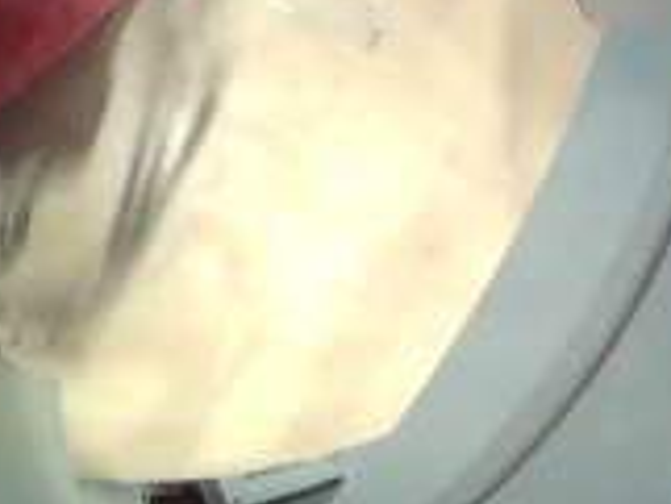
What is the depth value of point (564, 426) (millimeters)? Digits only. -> 566
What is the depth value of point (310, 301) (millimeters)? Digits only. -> 196
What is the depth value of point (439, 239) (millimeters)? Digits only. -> 231
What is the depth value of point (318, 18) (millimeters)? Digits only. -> 110
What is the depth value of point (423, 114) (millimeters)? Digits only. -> 163
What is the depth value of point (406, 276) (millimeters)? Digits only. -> 233
